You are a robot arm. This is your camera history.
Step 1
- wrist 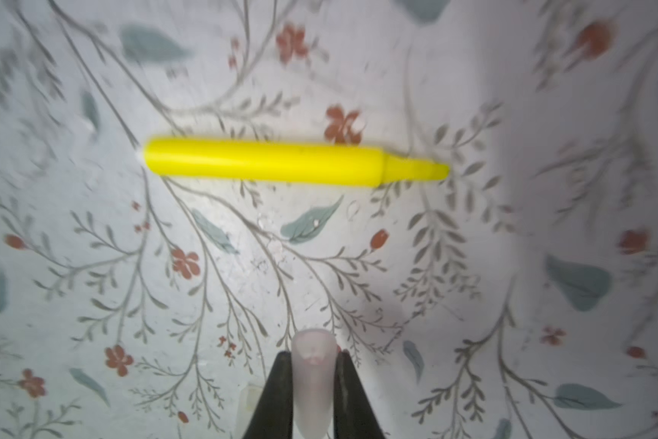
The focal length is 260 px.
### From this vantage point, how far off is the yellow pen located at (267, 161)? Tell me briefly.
10.0cm.

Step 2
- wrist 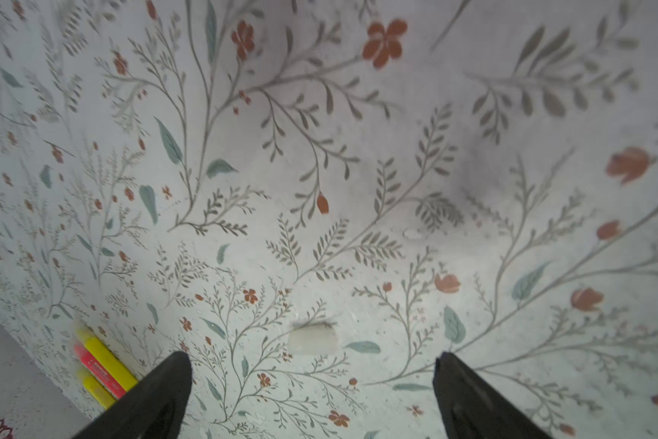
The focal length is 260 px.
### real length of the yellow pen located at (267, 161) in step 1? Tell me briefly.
My estimate is 12.1cm.

